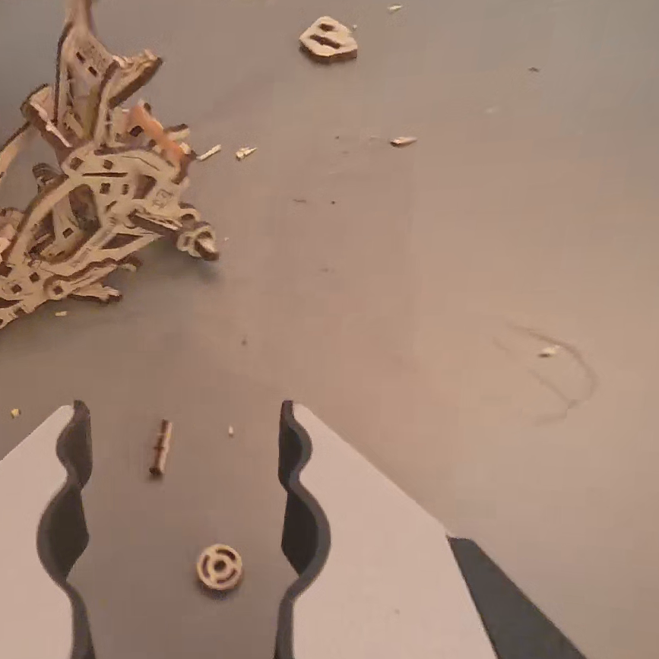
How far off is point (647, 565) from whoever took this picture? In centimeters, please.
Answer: 16.9 cm.
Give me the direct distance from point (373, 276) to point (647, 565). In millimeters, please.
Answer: 122 mm.
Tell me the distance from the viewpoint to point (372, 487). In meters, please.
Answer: 0.104 m.
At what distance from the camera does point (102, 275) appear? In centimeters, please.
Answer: 22.9 cm.
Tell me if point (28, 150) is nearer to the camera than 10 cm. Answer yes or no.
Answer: No.
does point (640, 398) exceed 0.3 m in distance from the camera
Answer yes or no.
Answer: No.
